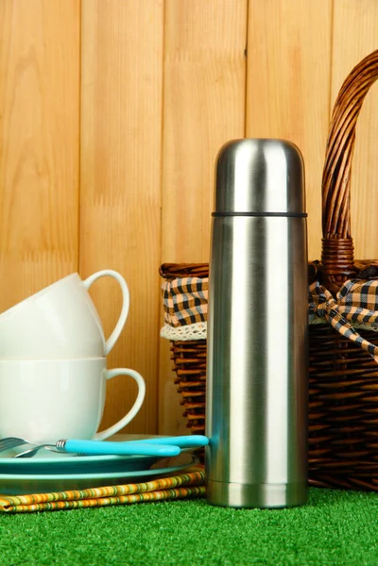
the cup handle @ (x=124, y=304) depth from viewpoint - 96.4 centimetres
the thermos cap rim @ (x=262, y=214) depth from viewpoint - 81.4 centimetres
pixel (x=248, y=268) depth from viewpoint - 81.7 centimetres
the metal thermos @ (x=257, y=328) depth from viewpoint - 81.5 centimetres
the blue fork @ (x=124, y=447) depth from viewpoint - 83.5 centimetres
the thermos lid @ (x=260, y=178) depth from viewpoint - 81.1 centimetres
